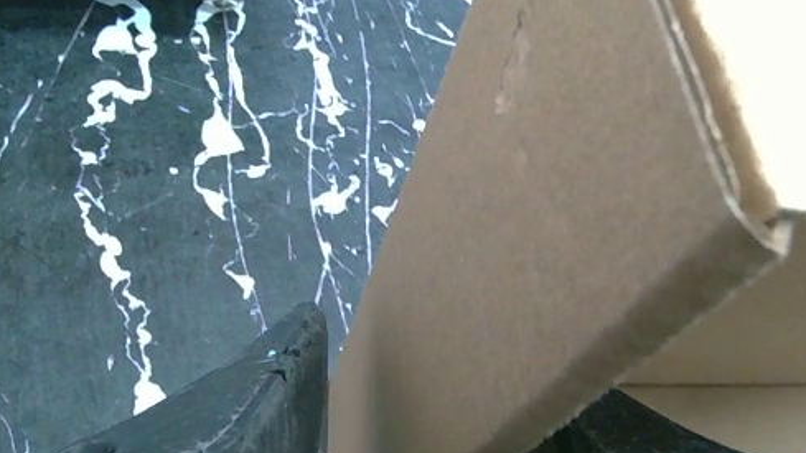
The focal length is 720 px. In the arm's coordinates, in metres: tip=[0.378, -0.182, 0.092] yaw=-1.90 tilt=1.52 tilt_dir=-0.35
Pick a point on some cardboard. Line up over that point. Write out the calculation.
Cardboard: pixel (759, 206)
Where the gripper would land: (407, 327)
Error right in the picture ≈ 0.003 m
Error up in the picture ≈ -0.042 m, ignoring height (the point only appears above the landing spot because of the viewpoint)
Picture right, in the arm's axes = (cos(yaw), sin(yaw)) = (cos(-1.90), sin(-1.90)) = (-0.323, -0.946)
Picture up, in the arm's axes = (-sin(yaw), cos(yaw)) = (0.946, -0.323)
Move = error right * picture right + error up * picture up = 0.003 * (-0.323, -0.946) + (-0.042) * (0.946, -0.323) = (-0.041, 0.011) m
Goal = tip + move = (0.378, -0.182) + (-0.041, 0.011) = (0.337, -0.171) m
Distance to move = sqrt((-0.041)^2 + 0.011^2) = 0.042 m
Lined up before moving (within 0.02 m)? 0.042 >= 0.02, so no
